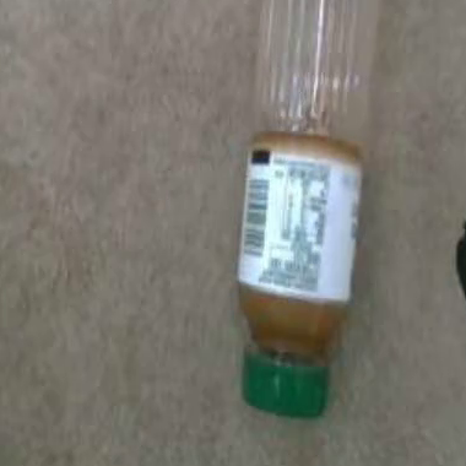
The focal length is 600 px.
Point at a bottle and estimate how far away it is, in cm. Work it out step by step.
Location: (303, 180)
Edges: (249, 153), (362, 162)
Apparent size = sqrt((362 - 249)**2 + (162 - 153)**2) = 113 px
Real size ~ 4.8 cm
Distance from the camera = focal length * real size / apparent size = 600 * 4.8 / 113 = 25.5 cm
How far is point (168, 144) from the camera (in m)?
0.329
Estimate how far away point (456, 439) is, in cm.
26.7
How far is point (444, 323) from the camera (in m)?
0.271
